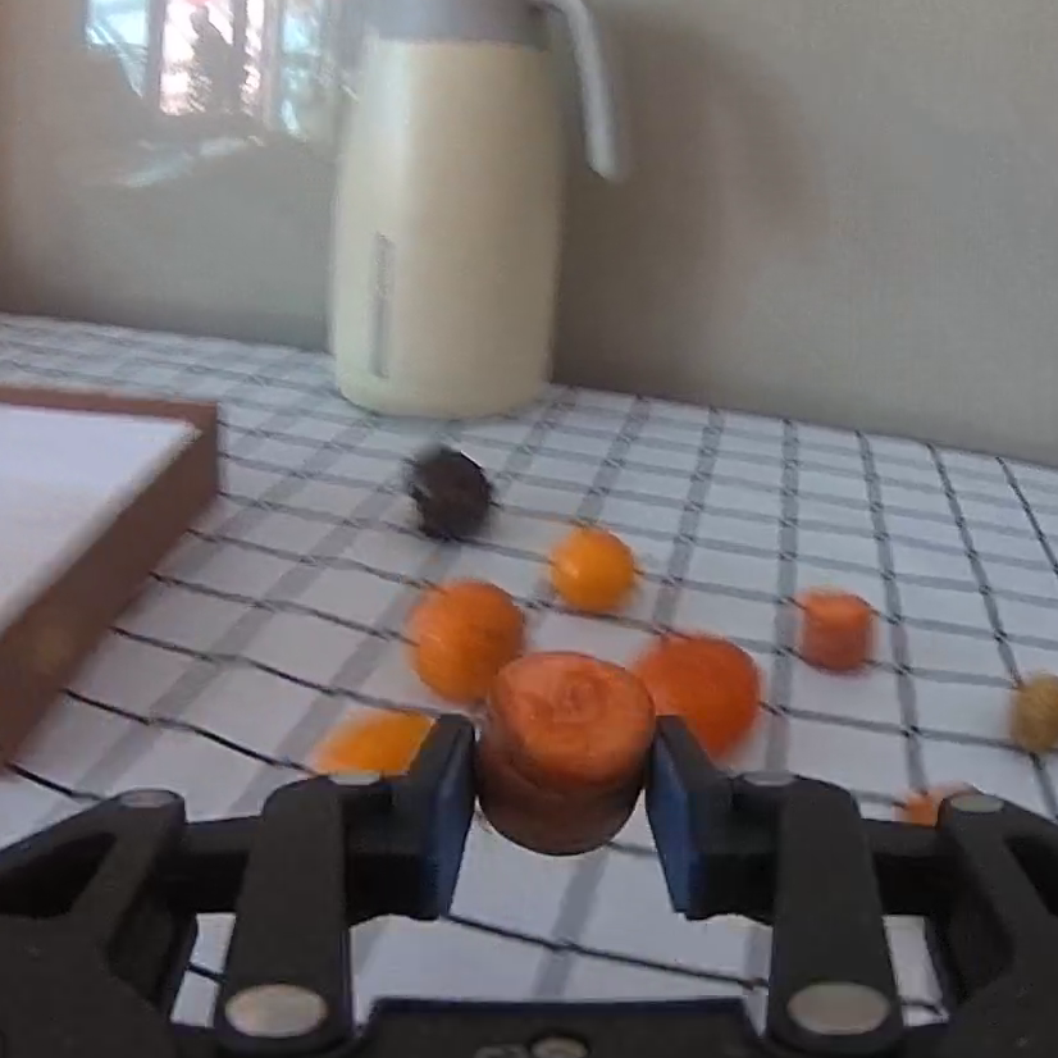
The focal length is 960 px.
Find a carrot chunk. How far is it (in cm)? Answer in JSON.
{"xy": [566, 752], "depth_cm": 12.4}
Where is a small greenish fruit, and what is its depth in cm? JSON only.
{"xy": [1043, 714], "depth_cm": 29.0}
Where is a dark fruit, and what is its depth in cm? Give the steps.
Position in the image: (451, 492)
Opposite edges: (436, 446), (467, 542)
Apparent span = √((467 - 436)² + (542 - 446)²) = 101 px
Real span ≈ 4.4 cm
Distance = focal length · real span / apparent span = 960 · 4.4 / 101 = 41.8 cm
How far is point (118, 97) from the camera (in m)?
0.666
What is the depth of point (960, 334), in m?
0.589
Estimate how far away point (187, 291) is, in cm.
71.2
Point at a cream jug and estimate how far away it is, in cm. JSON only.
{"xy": [445, 208], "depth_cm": 49.8}
